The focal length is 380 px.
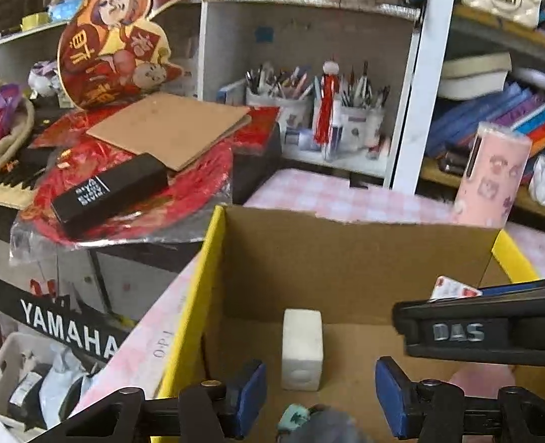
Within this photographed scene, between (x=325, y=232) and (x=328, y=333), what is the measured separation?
0.334ft

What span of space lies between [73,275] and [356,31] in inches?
43.03

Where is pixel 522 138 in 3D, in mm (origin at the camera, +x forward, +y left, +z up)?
(432, -340, 130)

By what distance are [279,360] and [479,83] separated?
54.1 cm

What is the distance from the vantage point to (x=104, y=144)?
0.60 metres

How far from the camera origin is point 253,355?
30.4 cm

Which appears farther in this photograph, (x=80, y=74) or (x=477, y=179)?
(x=80, y=74)

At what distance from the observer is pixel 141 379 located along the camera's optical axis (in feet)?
0.91

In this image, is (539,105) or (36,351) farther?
(36,351)

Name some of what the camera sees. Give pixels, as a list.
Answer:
- yellow box [215, 281]
- blurred grey-purple toy car [323, 442]

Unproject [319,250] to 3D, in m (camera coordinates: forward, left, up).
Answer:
(0.299, -0.037, -0.023)

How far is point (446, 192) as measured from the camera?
62.1 centimetres

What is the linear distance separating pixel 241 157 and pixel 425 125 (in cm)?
29.3

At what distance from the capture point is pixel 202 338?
0.702 ft

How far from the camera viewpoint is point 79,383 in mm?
736

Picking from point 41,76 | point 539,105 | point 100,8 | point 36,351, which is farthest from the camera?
point 36,351

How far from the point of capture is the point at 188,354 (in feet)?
0.57

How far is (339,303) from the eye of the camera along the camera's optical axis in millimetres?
327
